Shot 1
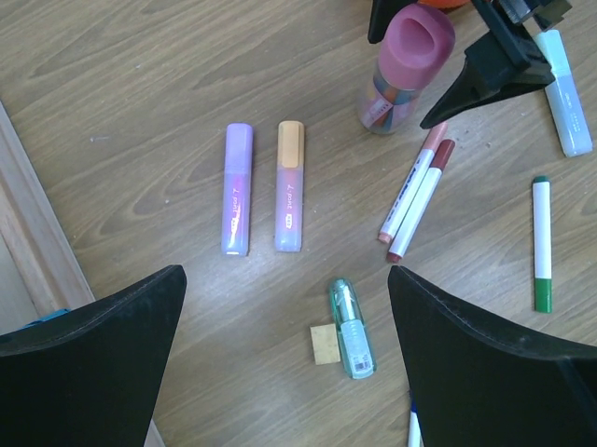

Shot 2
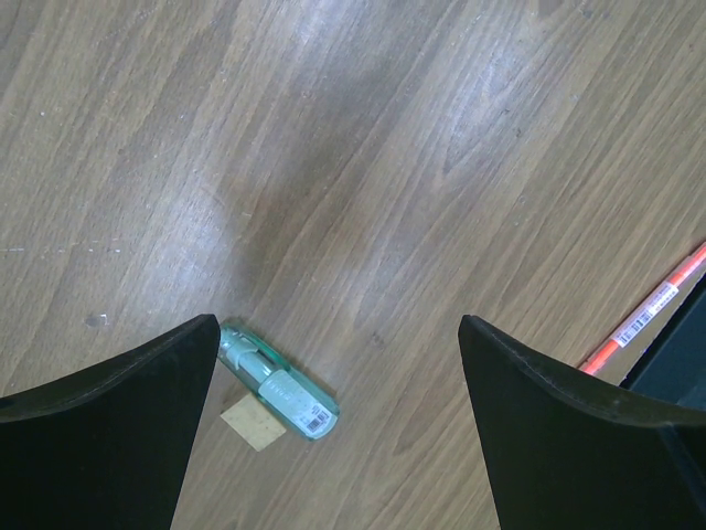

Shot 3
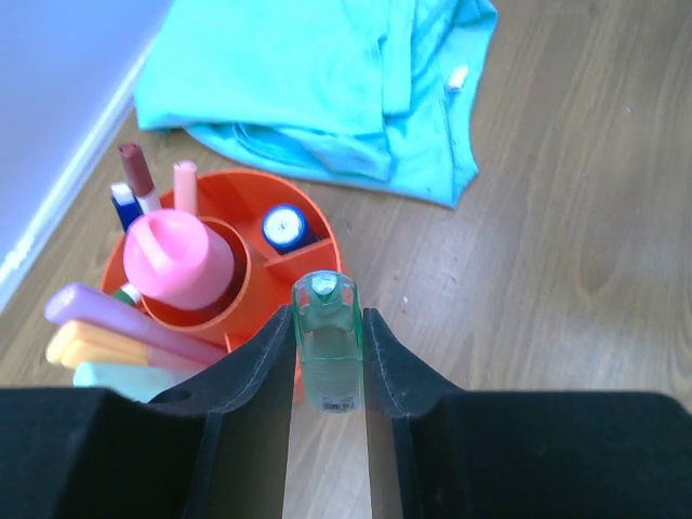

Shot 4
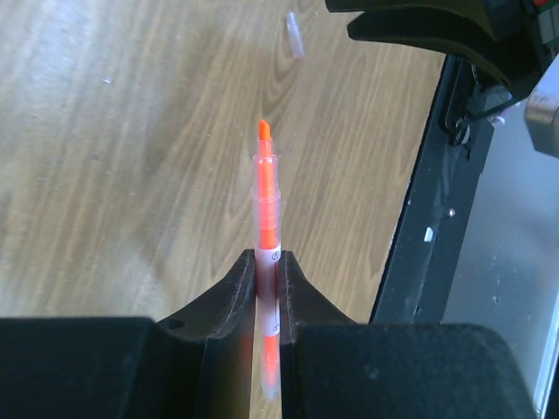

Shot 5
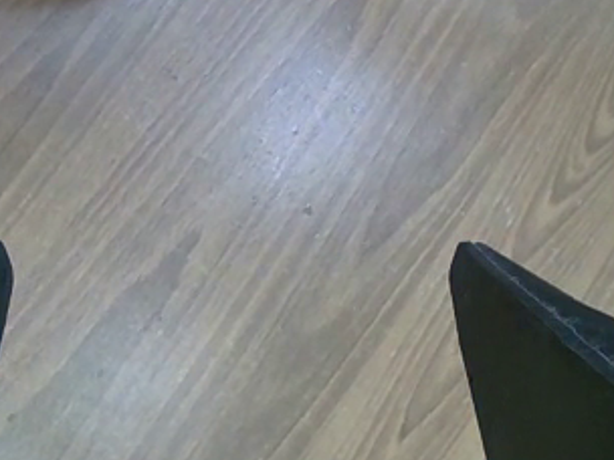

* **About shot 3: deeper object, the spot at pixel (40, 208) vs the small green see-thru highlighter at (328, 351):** the spot at pixel (40, 208)
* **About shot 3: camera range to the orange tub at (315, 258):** 9.9 inches
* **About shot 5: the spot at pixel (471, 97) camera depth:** 13.5 inches
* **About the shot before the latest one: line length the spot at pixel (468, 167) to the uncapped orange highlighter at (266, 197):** 16.0 inches
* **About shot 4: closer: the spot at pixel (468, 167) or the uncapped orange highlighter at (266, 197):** the uncapped orange highlighter at (266, 197)
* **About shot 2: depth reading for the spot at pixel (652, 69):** 9.2 inches
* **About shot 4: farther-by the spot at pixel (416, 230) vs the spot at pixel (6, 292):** 7.9 inches
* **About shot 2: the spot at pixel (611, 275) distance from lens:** 10.4 inches
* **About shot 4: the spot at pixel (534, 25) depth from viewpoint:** 5.4 inches
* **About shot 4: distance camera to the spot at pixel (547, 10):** 5.2 inches
